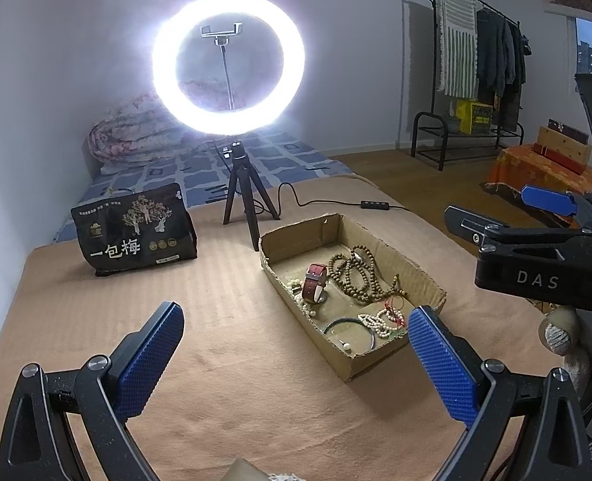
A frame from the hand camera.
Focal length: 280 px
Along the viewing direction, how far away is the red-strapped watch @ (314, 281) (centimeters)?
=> 36.5 cm
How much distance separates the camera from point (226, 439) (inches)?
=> 9.2 in
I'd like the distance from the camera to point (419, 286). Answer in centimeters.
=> 36.1 cm
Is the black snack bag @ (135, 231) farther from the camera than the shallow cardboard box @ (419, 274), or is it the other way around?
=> The black snack bag
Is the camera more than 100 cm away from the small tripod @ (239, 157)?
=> No
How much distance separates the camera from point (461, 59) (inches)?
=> 57.0 in
